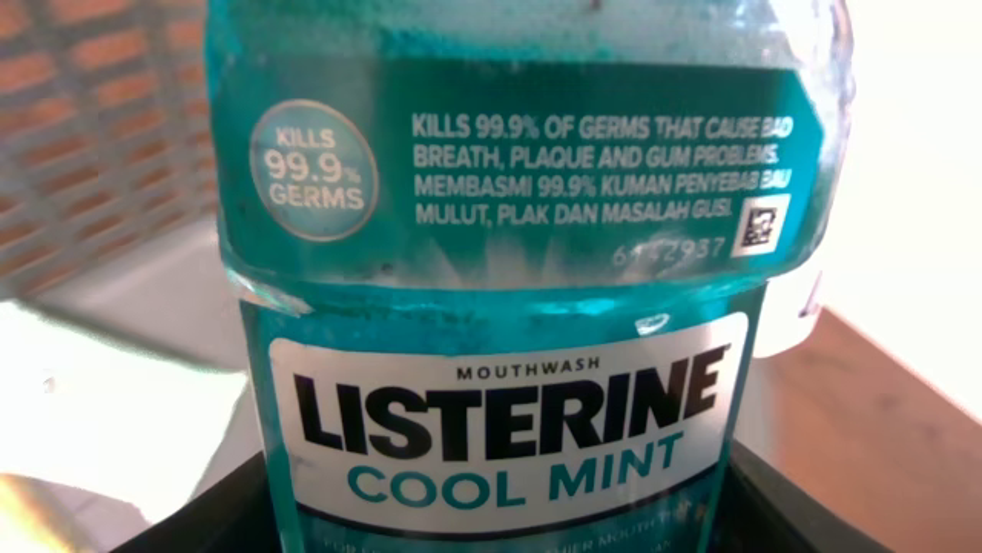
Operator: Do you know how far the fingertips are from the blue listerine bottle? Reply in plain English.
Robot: Around 6.9 cm, I'd say.
